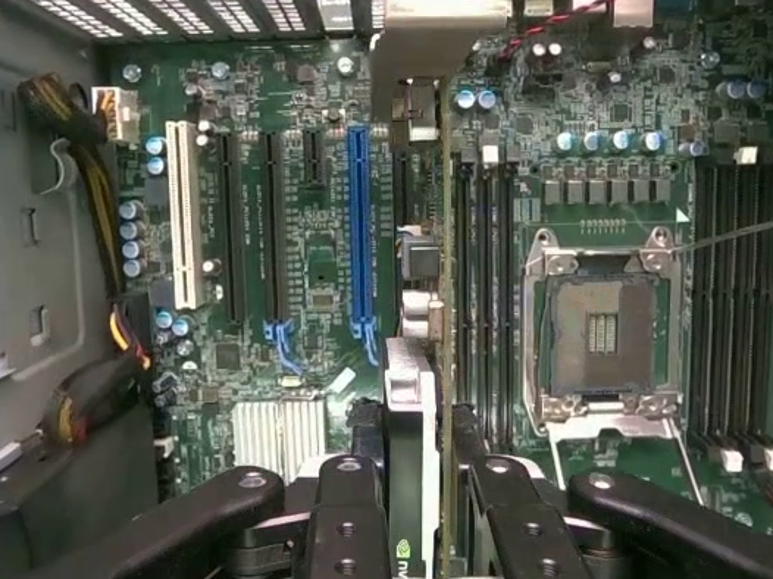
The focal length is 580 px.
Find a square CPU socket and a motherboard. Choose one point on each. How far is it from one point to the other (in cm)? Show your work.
Square CPU socket: pixel (603, 319), depth ≈ 28.0 cm
Motherboard: pixel (612, 147), depth ≈ 26.9 cm
Gap in the image plane ≈ 8.2 cm
Depth gap = 28.0 − 26.9 = 1.1 cm
Straight-line distance = √(gap in the image plane² + depth gap²) = √(8.2² + 1.1²) = 8.3 cm
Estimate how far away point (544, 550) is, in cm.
7.9
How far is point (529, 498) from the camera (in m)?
0.095
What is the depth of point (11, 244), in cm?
20.8
